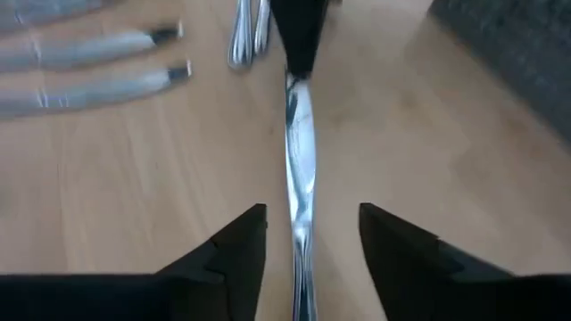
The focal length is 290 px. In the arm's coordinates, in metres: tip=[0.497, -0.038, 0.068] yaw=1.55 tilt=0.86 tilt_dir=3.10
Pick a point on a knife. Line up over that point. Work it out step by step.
Knife: at (111, 92)
Where the gripper would land: (302, 248)
Error right in the image ≈ -0.139 m
Error up in the image ≈ 0.111 m
Image right, in the arm's axes = (cos(yaw), sin(yaw)) = (cos(1.55), sin(1.55)) = (0.021, 1.000)
Image up, in the arm's axes = (-sin(yaw), cos(yaw)) = (-1.000, 0.021)
Move = error right × image right + error up × image up = -0.139 × (0.021, 1.000) + 0.111 × (-1.000, 0.021) = (-0.114, -0.137) m
New position = tip + move = (0.497, -0.038) + (-0.114, -0.137) = (0.383, -0.175) m
Distance to move = √((-0.114)² + (-0.137)²) = 0.178 m
Lined up before moving (within 0.02 m)? 0.178 ≥ 0.02, so no
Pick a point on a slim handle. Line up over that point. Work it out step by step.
Slim handle: at (241, 41)
Where the gripper would land: (302, 248)
Error right in the image ≈ -0.048 m
Error up in the image ≈ 0.170 m
Image right, in the arm's axes = (cos(yaw), sin(yaw)) = (cos(1.55), sin(1.55)) = (0.021, 1.000)
Image up, in the arm's axes = (-sin(yaw), cos(yaw)) = (-1.000, 0.021)
Move = error right × image right + error up × image up = -0.048 × (0.021, 1.000) + 0.170 × (-1.000, 0.021) = (-0.171, -0.044) m
New position = tip + move = (0.497, -0.038) + (-0.171, -0.044) = (0.326, -0.082) m
Distance to move = √((-0.171)² + (-0.044)²) = 0.177 m
Lined up before moving (within 0.02 m)? 0.177 ≥ 0.02, so no
